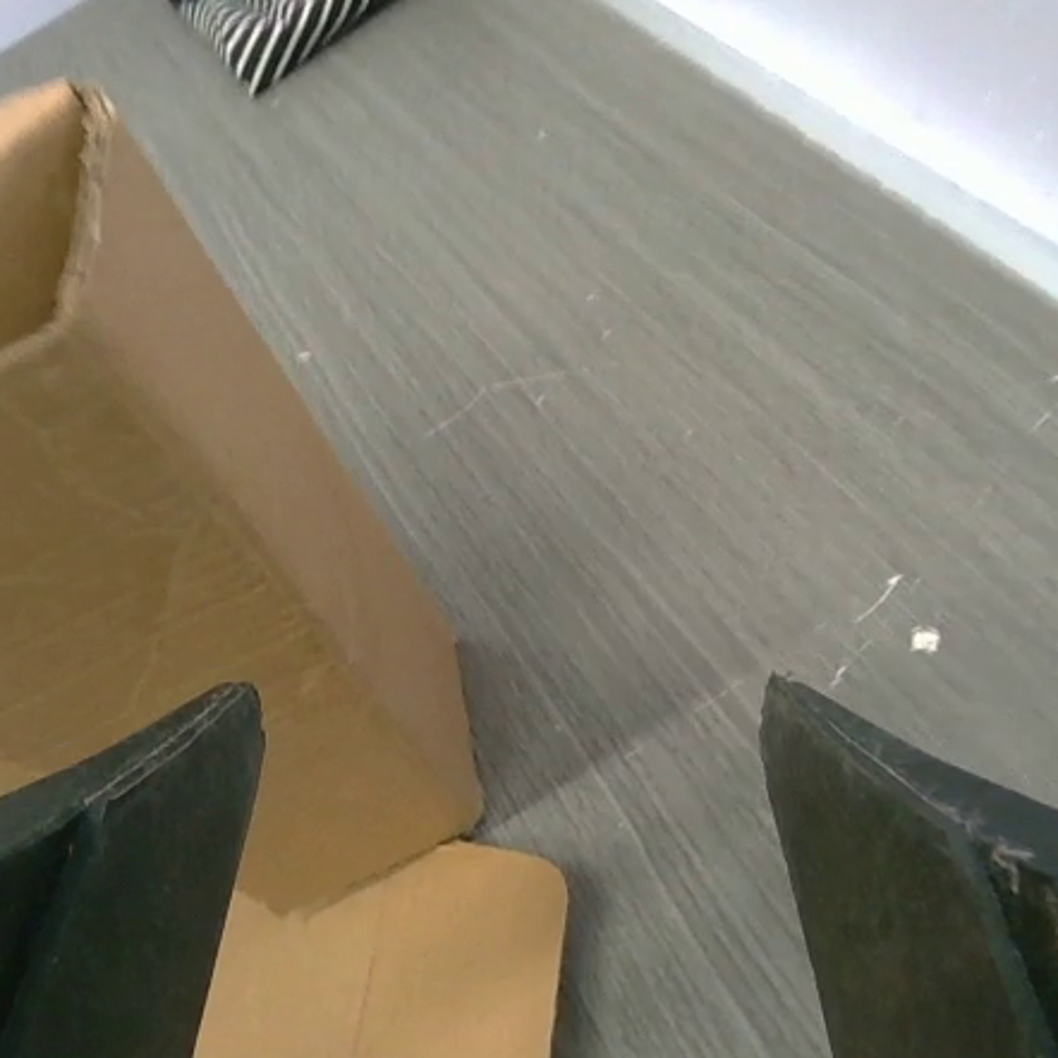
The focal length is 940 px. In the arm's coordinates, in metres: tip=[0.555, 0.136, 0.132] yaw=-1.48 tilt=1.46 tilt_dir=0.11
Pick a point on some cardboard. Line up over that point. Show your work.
Cardboard: pixel (58, 503)
Going straight down, the gripper lands at: (604, 889)
Offset right in the image ≈ -0.057 m
Offset up in the image ≈ 0.017 m
Image right, in the arm's axes = (cos(yaw), sin(yaw)) = (cos(-1.48), sin(-1.48)) = (0.091, -0.996)
Image up, in the arm's axes = (-sin(yaw), cos(yaw)) = (0.996, 0.091)
Move = offset right * image right + offset up * image up = -0.057 * (0.091, -0.996) + 0.017 * (0.996, 0.091) = (0.012, 0.058) m
New position = tip + move = (0.555, 0.136) + (0.012, 0.058) = (0.567, 0.194) m
Distance to move = sqrt(0.012^2 + 0.058^2) = 0.059 m
Lined up before moving (within 0.02 m)? 0.059 >= 0.02, so no
